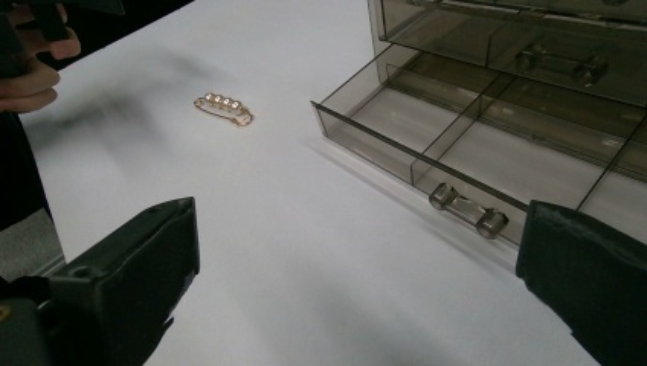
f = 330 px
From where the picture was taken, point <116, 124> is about 32.4 cm away.
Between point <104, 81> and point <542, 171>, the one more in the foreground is point <542, 171>.
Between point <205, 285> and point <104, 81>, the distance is 34.5 cm.
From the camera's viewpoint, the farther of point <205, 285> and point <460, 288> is point <205, 285>.
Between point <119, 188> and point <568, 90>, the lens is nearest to point <568, 90>.
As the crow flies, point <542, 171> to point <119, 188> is 28.7 cm.
